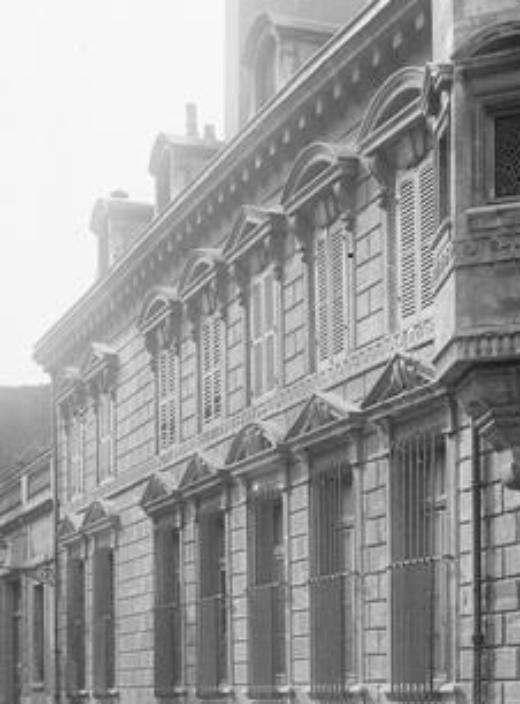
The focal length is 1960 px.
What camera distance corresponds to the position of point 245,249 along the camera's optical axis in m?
24.5

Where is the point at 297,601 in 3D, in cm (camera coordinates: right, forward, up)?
(44, 2253, -287)

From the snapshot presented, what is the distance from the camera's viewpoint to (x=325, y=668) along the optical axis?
2149cm

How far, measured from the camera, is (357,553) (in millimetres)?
20809

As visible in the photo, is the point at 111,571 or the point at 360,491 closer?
the point at 360,491

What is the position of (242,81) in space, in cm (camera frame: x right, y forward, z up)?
(-24, 2671, 369)

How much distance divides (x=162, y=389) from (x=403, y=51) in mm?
8623

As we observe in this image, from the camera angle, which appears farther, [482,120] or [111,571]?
[111,571]

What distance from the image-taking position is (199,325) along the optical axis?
86.4ft

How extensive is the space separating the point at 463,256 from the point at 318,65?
5605 millimetres

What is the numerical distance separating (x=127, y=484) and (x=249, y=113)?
5.87m

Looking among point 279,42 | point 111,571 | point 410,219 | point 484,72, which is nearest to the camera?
point 484,72

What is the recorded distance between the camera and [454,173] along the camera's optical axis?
16.5 m

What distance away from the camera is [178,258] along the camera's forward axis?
89.0 feet

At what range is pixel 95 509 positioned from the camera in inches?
1180

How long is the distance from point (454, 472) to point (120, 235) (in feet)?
13.4

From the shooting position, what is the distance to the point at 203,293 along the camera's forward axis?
26.2 m

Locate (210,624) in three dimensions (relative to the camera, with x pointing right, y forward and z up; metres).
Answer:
(-0.64, 25.42, -3.53)

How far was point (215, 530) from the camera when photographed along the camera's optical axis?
25.8 metres

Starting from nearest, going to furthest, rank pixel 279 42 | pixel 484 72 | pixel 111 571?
1. pixel 484 72
2. pixel 279 42
3. pixel 111 571

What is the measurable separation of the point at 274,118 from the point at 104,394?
552 cm

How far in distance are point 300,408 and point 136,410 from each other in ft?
15.4

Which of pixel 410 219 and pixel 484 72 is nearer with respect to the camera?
pixel 484 72
